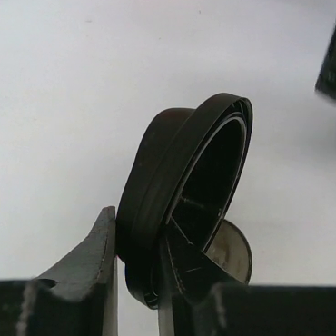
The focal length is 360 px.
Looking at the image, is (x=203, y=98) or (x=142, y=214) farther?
(x=203, y=98)

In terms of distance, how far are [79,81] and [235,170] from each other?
25.8 centimetres

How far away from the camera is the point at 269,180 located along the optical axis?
420 millimetres

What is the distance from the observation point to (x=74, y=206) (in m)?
0.370

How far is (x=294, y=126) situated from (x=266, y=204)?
0.320 feet

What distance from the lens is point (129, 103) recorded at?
38.4 cm

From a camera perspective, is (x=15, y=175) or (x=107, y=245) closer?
(x=107, y=245)

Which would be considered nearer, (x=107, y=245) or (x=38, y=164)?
(x=107, y=245)

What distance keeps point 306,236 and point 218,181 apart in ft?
0.998

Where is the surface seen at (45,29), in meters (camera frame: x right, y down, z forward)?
(-0.128, -0.145, 0.366)

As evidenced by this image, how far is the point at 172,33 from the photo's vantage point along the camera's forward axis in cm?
39.6

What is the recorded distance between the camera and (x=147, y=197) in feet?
0.338

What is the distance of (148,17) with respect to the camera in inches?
15.36

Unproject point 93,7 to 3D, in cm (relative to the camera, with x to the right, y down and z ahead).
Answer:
(-8.0, -17.1, 37.7)

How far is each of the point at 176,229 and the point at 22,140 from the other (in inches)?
11.35

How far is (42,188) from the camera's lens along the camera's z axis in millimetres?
363

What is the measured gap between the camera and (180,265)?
0.089 m
